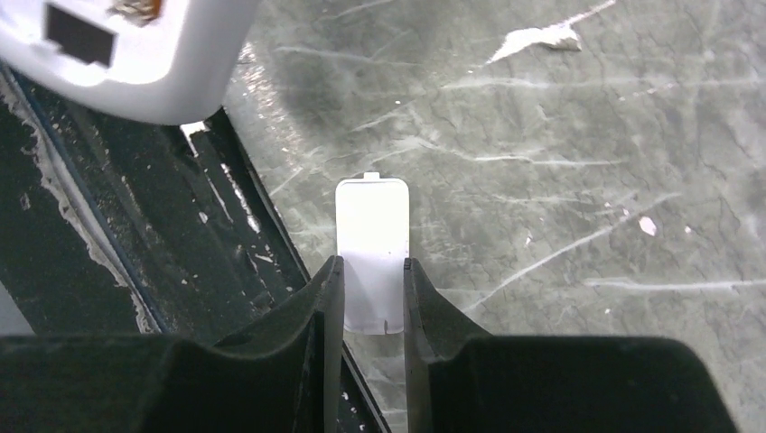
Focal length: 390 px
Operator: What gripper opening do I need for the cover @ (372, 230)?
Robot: 3 centimetres
